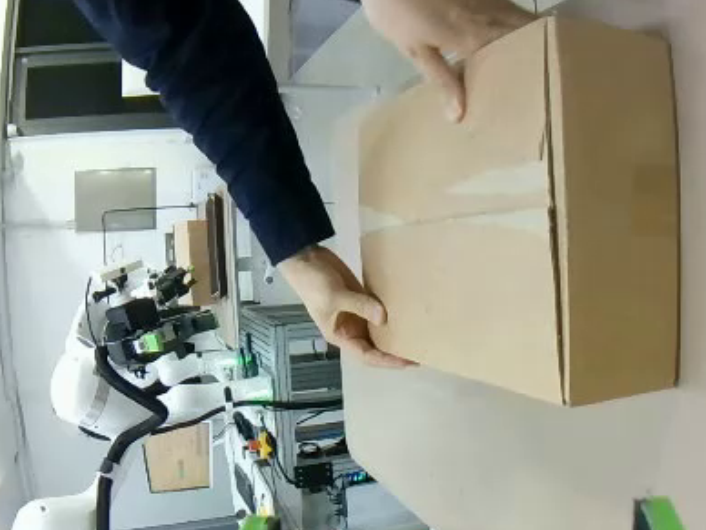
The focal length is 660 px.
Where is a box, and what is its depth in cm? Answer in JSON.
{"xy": [517, 230], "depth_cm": 41.0}
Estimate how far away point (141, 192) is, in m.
5.22
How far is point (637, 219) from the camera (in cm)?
40.8
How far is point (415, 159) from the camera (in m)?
0.55
